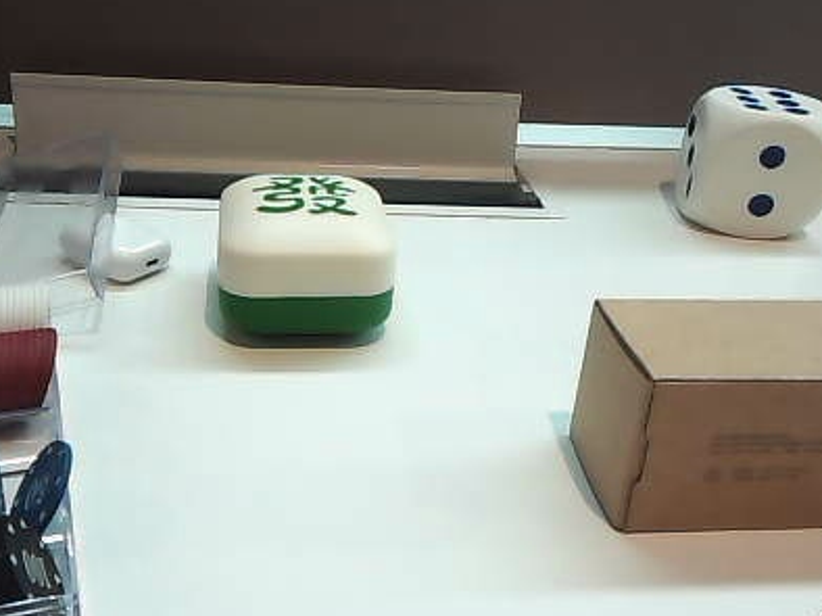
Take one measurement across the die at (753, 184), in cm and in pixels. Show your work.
Actual size ≈ 9.9 cm
Edge pixels: (744, 237), (772, 89)
Size in pixels = √((772 − 744)² + (237 − 89)²) = 151 px
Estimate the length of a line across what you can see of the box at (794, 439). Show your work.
Actual size ≈ 8.8 cm
Edge pixels: (794, 301), (794, 527)
Size in pixels = 527 − 301 = 226 px
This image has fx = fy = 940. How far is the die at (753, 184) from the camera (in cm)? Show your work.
Distance from the camera = focal length × actual size ÷ size in pixels = 940 × 9.9 ÷ 151 = 61.6 cm
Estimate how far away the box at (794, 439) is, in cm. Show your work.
Distance from the camera = focal length × actual size ÷ size in pixels = 940 × 8.8 ÷ 226 = 36.6 cm
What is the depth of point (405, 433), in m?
0.404
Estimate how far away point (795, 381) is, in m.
0.333
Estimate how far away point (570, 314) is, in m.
0.511
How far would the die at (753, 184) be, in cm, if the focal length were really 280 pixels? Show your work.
Distance from the camera = focal length × actual size ÷ size in pixels = 280 × 9.9 ÷ 151 = 18.4 cm
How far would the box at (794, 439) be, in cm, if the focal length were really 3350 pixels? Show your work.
Distance from the camera = focal length × actual size ÷ size in pixels = 3350 × 8.8 ÷ 226 = 130.4 cm
